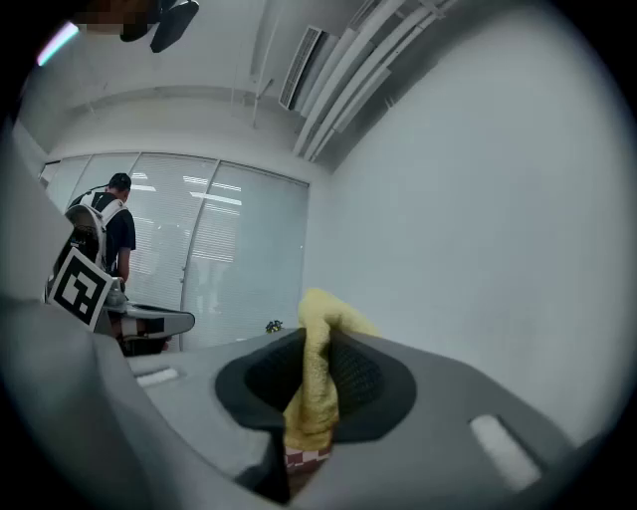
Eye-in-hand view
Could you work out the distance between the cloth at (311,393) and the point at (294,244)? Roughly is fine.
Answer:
Just about 5 feet.
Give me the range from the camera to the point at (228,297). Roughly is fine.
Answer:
4 feet or so.
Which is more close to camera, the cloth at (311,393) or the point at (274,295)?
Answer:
Pretty sure it's the cloth at (311,393).
